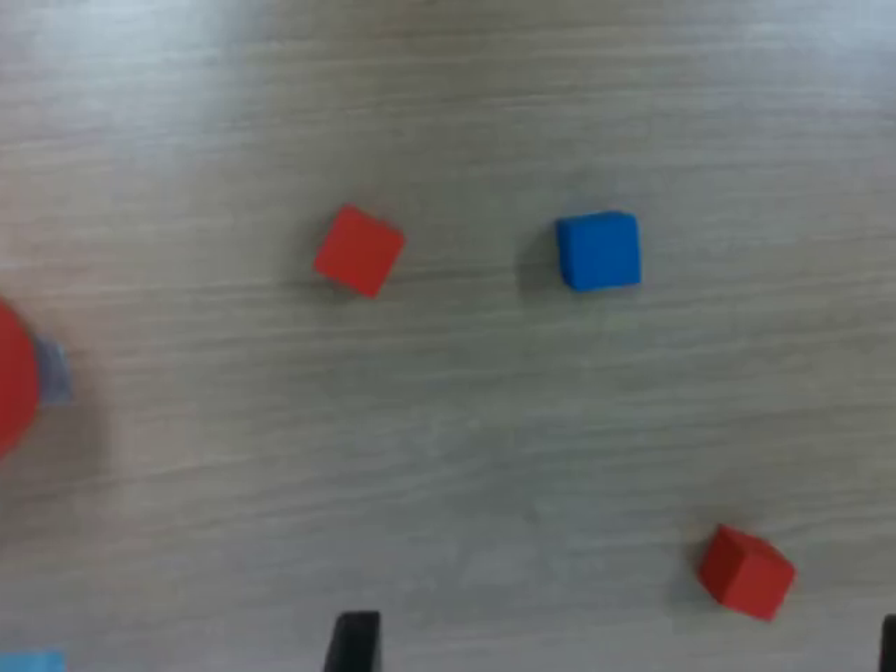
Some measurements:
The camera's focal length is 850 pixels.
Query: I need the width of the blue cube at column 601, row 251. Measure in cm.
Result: 3.1 centimeters
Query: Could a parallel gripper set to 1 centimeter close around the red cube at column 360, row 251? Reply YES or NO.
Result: NO
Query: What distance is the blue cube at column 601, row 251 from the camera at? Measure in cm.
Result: 31.6 centimeters
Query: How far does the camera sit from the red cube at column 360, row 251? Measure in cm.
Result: 30.9 centimeters
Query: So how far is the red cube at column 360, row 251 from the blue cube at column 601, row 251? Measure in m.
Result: 0.089 meters
